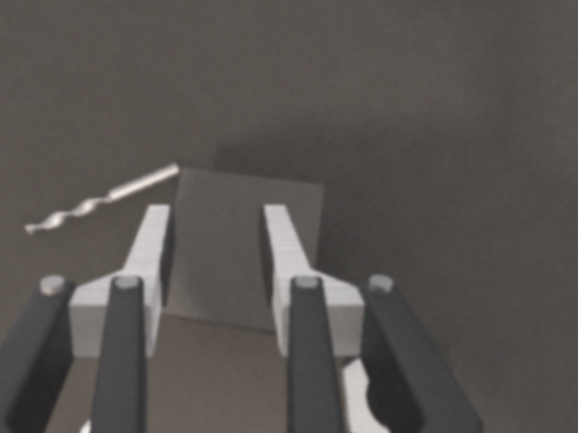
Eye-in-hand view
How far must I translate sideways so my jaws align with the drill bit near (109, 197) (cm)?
Left by 5.1 cm
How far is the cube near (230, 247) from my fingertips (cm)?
5.1 cm
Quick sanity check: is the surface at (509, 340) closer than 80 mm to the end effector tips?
No
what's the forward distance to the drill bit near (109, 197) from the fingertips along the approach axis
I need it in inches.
4.3 in
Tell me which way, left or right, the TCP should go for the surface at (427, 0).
Right
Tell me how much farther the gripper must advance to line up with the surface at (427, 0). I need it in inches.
6.1 in
